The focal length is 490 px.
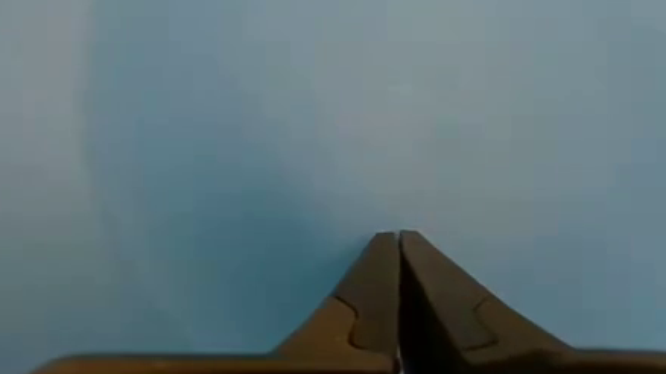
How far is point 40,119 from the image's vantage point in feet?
0.341

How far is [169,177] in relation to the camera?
10.6 centimetres

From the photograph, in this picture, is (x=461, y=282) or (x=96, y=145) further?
(x=96, y=145)

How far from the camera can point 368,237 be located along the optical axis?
108 millimetres

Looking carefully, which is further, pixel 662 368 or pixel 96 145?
pixel 96 145

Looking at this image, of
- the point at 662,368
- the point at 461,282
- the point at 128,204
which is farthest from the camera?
the point at 128,204

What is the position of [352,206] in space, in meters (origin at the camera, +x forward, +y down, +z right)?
(0.108, 0.004, 0.004)

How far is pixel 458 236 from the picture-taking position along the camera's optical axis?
0.109m

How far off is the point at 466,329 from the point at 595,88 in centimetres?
7.7

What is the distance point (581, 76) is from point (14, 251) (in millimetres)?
129

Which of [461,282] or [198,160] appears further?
[198,160]

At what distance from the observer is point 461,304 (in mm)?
70

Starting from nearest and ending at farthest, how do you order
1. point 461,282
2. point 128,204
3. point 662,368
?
1. point 662,368
2. point 461,282
3. point 128,204

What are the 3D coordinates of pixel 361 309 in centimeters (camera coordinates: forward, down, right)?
(6.9, 1.7, 0.4)

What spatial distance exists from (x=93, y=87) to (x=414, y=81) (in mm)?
70

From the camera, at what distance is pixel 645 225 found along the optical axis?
111 mm

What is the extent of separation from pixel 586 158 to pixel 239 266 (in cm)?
8.2

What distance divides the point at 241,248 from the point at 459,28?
0.070 meters

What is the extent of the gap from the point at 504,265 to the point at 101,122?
9.3 cm

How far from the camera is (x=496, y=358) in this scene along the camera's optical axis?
56 mm

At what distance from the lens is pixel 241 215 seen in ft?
0.350

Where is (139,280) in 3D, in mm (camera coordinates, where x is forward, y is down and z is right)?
(104, 19, -40)

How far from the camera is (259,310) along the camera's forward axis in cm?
10.6
